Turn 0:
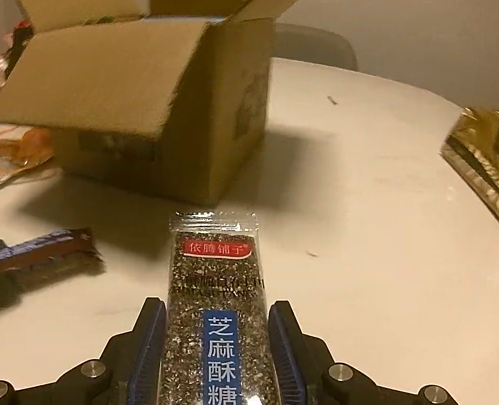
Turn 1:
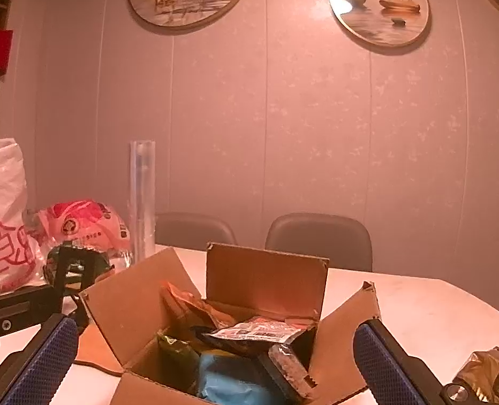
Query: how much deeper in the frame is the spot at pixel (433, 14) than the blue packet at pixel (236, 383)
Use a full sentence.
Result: Subtracting the depth of the blue packet at pixel (236, 383) from that of the spot at pixel (433, 14) gives 76.3 cm.
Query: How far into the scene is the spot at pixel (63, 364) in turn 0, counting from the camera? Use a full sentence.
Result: The z-distance from the camera to the spot at pixel (63, 364) in turn 0 is 10.8 cm.
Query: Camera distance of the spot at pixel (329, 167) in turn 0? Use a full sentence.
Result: The camera sees the spot at pixel (329, 167) in turn 0 at a depth of 27.4 cm.
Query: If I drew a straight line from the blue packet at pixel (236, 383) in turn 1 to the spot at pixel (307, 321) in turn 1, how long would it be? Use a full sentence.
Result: The estimated distance from the spot at pixel (307, 321) in turn 1 to the blue packet at pixel (236, 383) in turn 1 is 12.4 cm.
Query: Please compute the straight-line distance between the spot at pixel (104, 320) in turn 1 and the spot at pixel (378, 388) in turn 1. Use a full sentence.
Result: The vector from the spot at pixel (104, 320) in turn 1 to the spot at pixel (378, 388) in turn 1 has a length of 21.0 cm.
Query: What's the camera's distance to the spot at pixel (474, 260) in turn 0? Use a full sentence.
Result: In camera coordinates, the spot at pixel (474, 260) in turn 0 has a depth of 18.9 cm.
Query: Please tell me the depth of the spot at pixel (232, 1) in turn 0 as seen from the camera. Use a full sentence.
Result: The estimated depth of the spot at pixel (232, 1) in turn 0 from the camera is 26.7 cm.
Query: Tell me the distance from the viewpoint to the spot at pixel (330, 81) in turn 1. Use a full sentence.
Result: Measured from the camera, the spot at pixel (330, 81) in turn 1 is 114.2 cm away.
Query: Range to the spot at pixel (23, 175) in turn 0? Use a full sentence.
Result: From the lens, the spot at pixel (23, 175) in turn 0 is about 22.9 cm away.
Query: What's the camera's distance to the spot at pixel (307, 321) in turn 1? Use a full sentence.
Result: The spot at pixel (307, 321) in turn 1 appears at a camera distance of 32.3 cm.
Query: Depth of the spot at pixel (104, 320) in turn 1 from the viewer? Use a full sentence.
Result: The depth at the spot at pixel (104, 320) in turn 1 is 22.7 cm.
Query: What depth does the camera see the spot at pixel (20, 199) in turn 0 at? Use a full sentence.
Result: The spot at pixel (20, 199) in turn 0 lies at roughly 20.1 cm from the camera.
